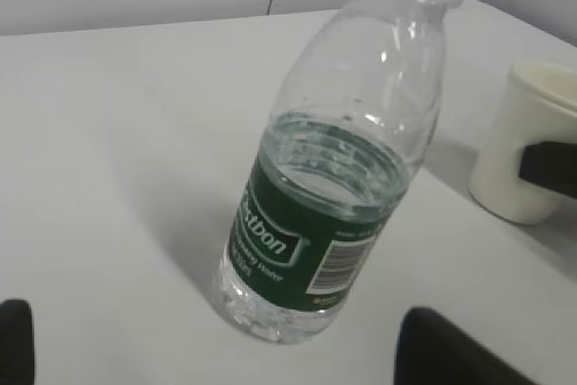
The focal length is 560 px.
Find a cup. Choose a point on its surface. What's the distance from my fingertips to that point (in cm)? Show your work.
Where the fingertips would meet: pixel (221, 328), depth ≈ 12.0 cm
Cup: pixel (504, 154), depth ≈ 34.3 cm
Ahead = object depth − fingertip depth = 34.3 − 12.0 = 22.3 cm
Right of the fingertips ≈ 17.5 cm
Down from the fingertips ≈ -4.7 cm
Distance = √(ahead² + right² + down²) = √(22.3² + 17.5² + (-4.7)²) = 28.7 cm
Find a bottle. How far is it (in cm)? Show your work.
Position in the image: (331, 189)
Edge pixels: (275, 100), (424, 155)
Size in the image = √((424 − 275)² + (155 − 100)²) = 159 px
Real size ≈ 5.9 cm
Distance from the camera = focal length × real size / size in the image = 560 × 5.9 / 159 = 20.8 cm
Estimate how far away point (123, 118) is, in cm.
36.9
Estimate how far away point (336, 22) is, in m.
0.20
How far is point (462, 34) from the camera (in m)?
0.66
